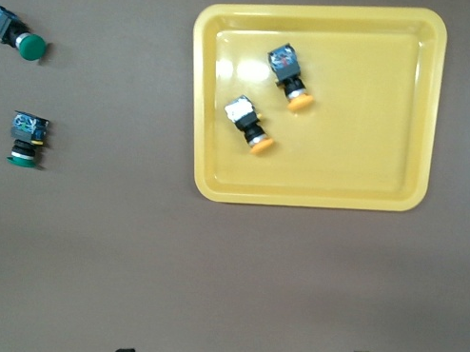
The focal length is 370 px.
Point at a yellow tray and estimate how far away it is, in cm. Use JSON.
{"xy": [356, 150], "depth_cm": 53.6}
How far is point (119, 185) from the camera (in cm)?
57.3
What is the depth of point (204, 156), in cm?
53.2
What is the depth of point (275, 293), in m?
0.592
